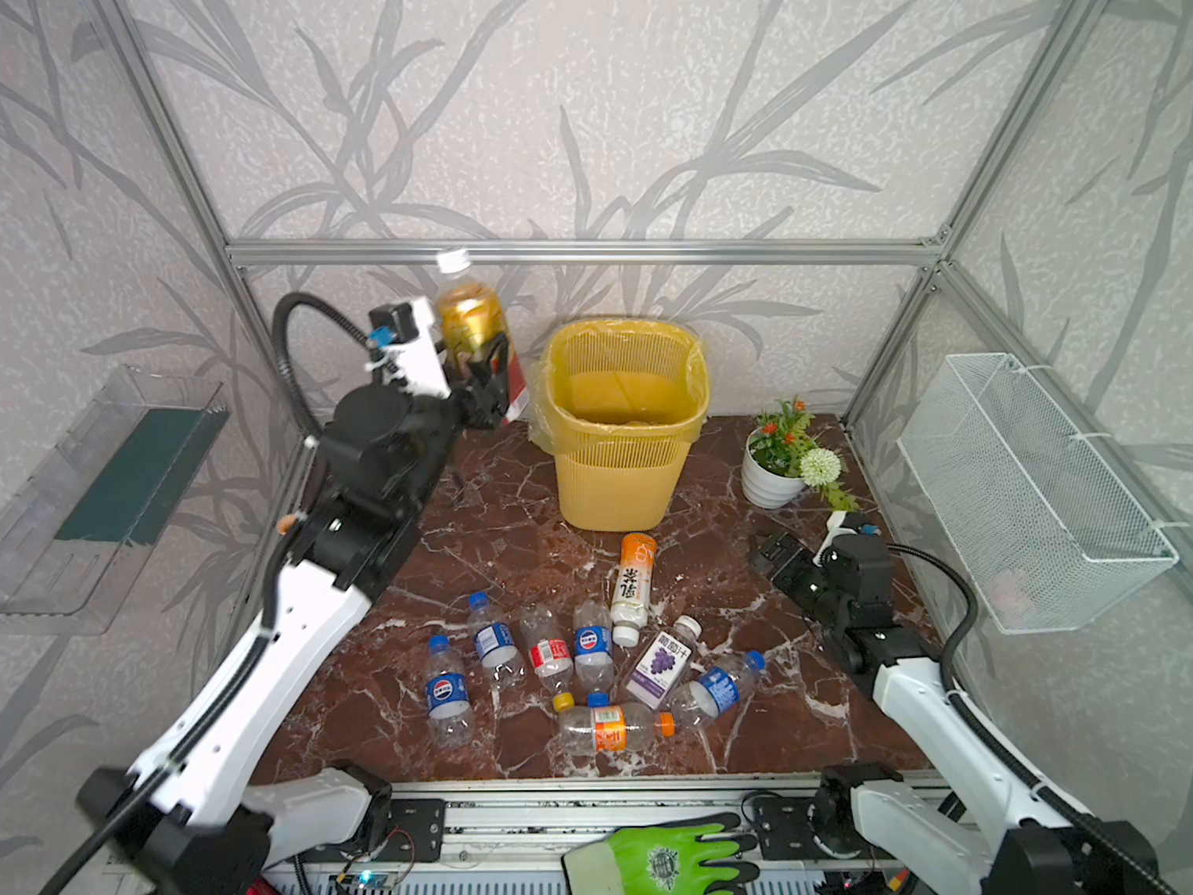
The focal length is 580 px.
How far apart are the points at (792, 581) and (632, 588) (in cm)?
25.3
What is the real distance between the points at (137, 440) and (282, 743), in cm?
46.4
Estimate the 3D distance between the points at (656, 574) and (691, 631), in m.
0.126
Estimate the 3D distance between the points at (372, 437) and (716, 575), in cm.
73.1
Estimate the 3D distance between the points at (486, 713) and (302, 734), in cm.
26.7
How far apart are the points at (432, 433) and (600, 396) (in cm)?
57.5
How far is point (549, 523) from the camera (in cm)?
106.7
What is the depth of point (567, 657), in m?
0.857
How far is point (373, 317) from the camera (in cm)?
49.3
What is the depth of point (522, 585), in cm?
98.5
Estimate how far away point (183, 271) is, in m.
0.888
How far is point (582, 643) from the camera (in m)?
0.867
